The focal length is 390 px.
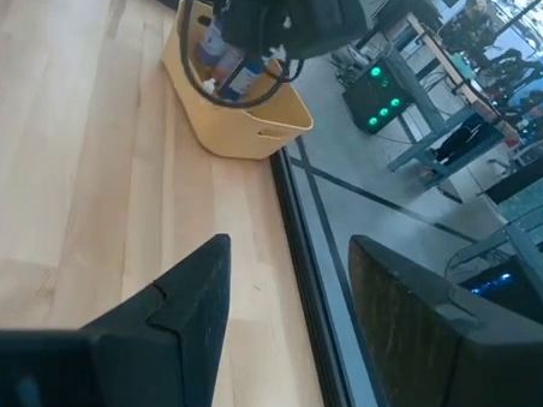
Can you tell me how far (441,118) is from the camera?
3.006 metres

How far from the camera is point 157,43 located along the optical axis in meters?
0.508

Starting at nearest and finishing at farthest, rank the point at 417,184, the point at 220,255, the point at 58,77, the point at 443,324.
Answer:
the point at 443,324 → the point at 220,255 → the point at 58,77 → the point at 417,184

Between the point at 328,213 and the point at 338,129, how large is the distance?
1.042 m

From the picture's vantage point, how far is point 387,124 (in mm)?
3329

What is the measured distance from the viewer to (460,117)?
9.655ft

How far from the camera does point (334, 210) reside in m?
2.217

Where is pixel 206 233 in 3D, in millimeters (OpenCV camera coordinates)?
(-63, 28, 371)

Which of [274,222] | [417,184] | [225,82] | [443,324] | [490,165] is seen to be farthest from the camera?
[490,165]

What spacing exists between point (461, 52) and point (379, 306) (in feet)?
12.795

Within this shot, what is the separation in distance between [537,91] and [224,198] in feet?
12.626

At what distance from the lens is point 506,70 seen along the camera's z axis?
329.9cm

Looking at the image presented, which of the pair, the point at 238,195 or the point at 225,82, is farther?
the point at 225,82

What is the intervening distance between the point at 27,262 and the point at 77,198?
6.7 centimetres

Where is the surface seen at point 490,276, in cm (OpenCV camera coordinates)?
(127.1, 42.5, 233.3)

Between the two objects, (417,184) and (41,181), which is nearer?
(41,181)

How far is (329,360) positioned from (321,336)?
23mm

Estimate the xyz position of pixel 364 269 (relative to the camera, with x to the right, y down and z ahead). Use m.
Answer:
(0.022, 0.016, 0.096)

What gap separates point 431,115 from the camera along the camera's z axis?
3027 millimetres

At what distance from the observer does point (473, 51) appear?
11.092 ft

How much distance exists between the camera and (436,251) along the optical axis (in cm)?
279.3

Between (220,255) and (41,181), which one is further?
(41,181)

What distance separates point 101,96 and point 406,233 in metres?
2.519
